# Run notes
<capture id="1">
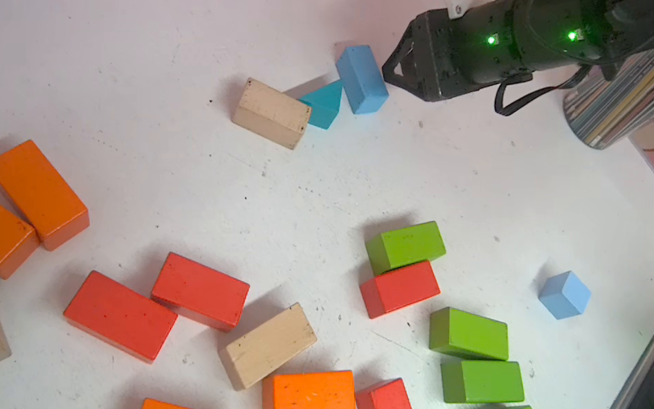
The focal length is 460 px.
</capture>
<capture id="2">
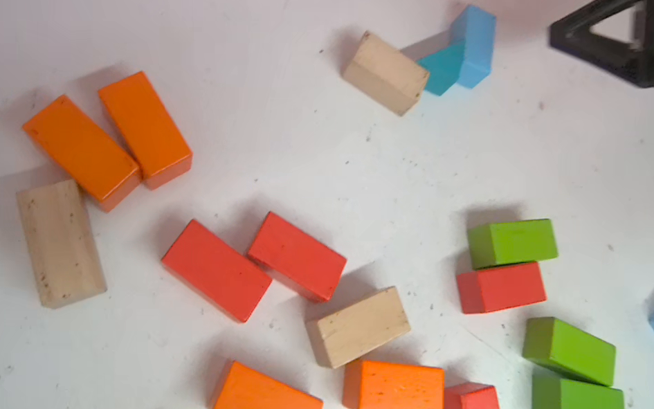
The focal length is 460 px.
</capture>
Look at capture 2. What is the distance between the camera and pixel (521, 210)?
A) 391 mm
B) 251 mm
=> A)
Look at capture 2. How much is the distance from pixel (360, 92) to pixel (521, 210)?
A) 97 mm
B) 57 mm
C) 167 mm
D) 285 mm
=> C)
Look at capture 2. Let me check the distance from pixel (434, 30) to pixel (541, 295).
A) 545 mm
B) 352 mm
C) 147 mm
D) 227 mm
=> D)
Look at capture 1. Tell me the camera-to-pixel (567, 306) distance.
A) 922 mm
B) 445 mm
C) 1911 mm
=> B)
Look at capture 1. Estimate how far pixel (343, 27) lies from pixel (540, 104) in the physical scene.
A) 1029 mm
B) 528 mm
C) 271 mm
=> C)
